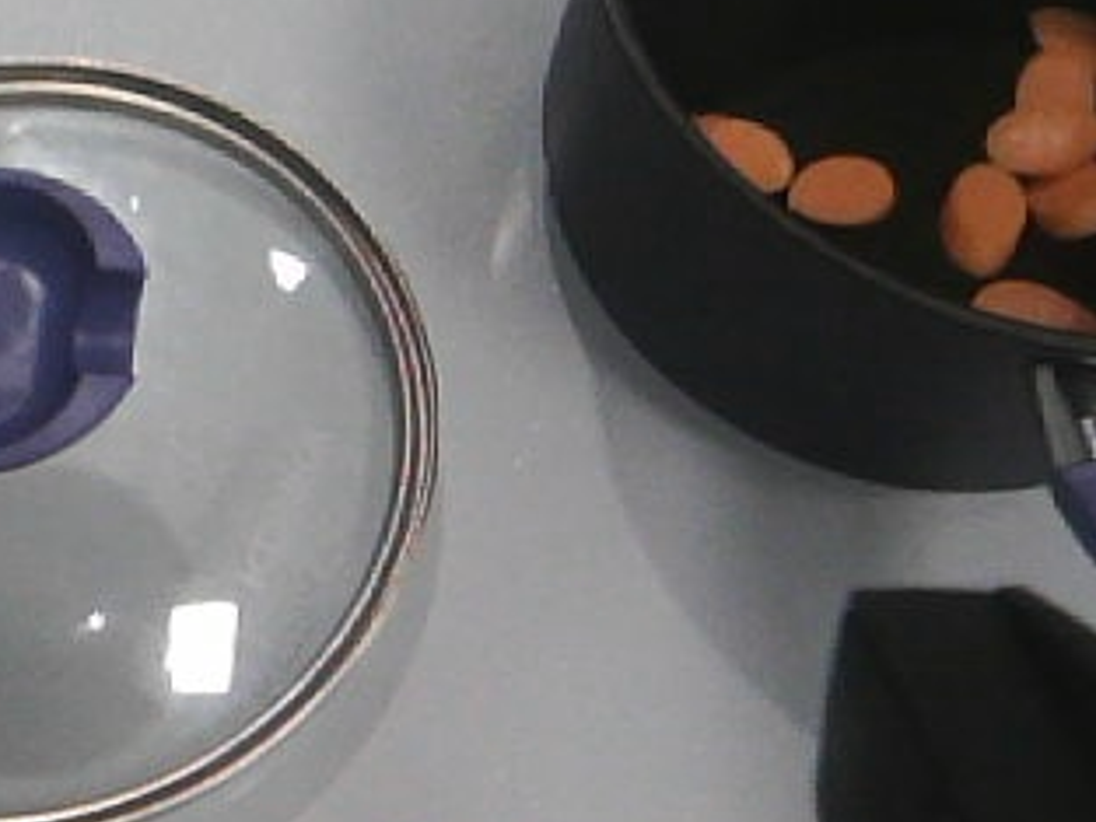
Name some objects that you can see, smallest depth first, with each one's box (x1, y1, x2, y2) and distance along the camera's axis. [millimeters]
1. orange bean: [938, 164, 1026, 280], 381 mm
2. orange bean: [788, 154, 896, 227], 385 mm
3. orange bean: [697, 112, 795, 196], 387 mm

